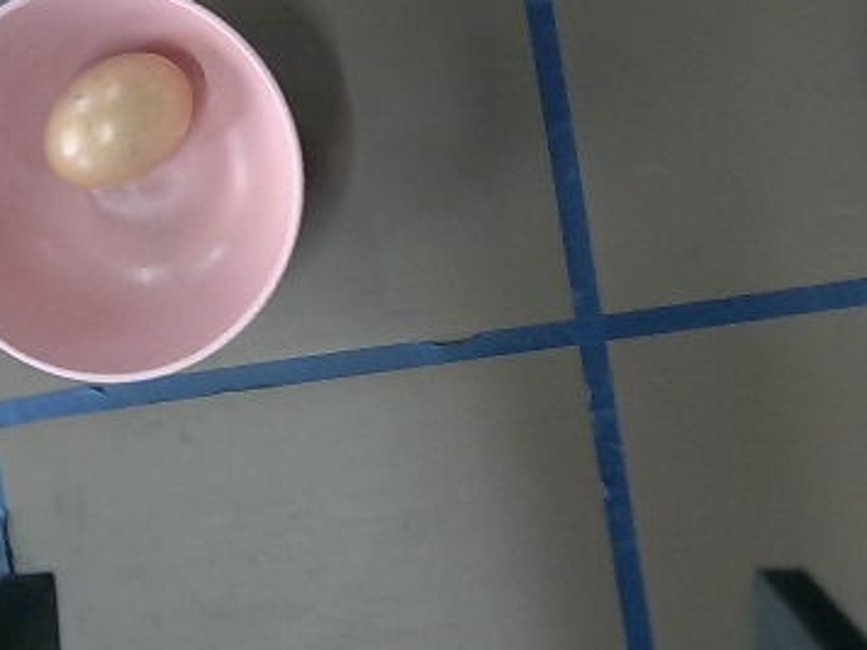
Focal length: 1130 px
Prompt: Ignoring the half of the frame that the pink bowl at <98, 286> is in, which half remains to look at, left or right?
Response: right

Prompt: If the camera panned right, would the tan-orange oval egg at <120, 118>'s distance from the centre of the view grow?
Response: yes

